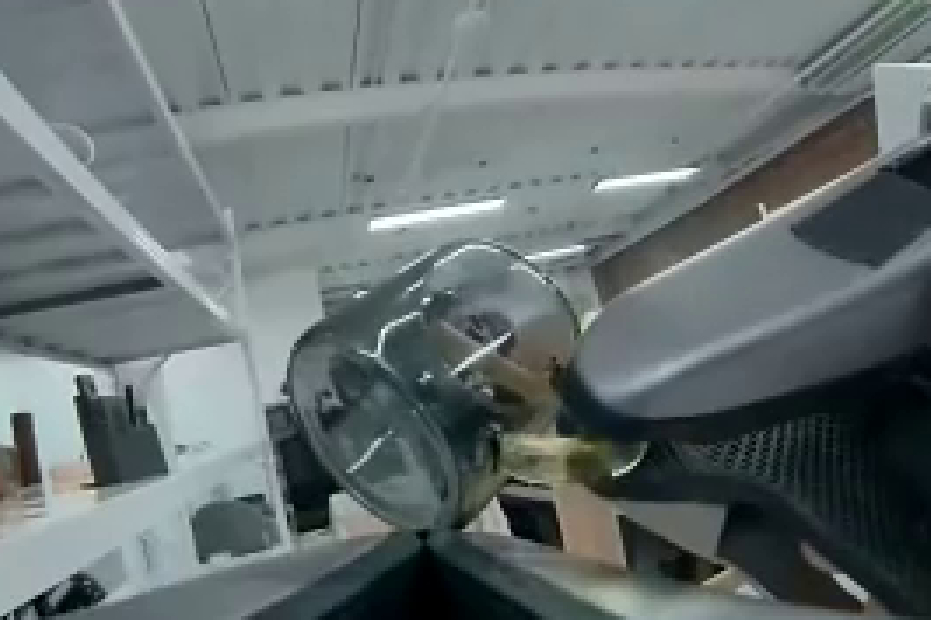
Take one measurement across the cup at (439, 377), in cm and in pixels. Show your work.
True size ≈ 5.3 cm
Edges: (402, 269), (485, 511)
Size in pixels = √((485 - 402)² + (511 - 269)²) = 256 px
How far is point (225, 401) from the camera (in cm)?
474.6
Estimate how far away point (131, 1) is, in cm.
197.2
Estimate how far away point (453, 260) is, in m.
0.118
